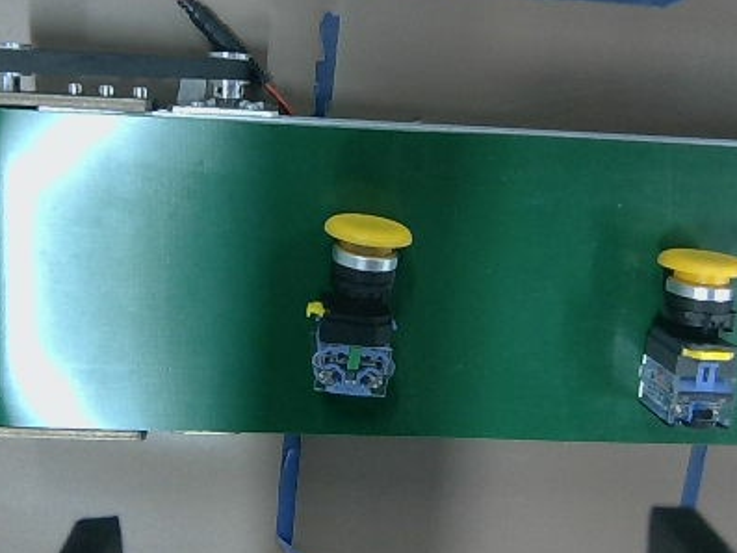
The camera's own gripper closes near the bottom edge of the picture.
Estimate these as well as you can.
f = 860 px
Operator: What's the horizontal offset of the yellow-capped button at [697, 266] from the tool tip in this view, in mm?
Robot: 158 to the right
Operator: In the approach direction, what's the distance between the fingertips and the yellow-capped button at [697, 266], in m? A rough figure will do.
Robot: 0.23
